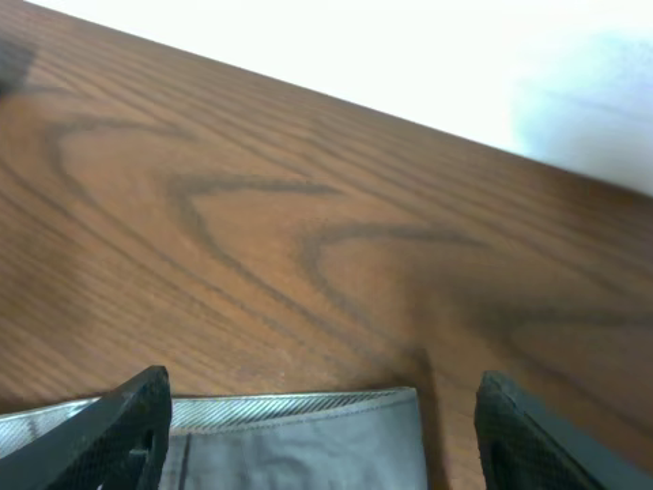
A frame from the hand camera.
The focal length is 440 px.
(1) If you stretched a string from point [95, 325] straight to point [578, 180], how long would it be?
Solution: That's roughly 288 millimeters.
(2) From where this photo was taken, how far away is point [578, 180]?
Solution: Roughly 255 millimeters from the viewpoint.
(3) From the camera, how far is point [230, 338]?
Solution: I'd estimate 237 millimeters.
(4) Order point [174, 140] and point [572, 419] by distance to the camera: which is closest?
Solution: The nearer one is point [572, 419].
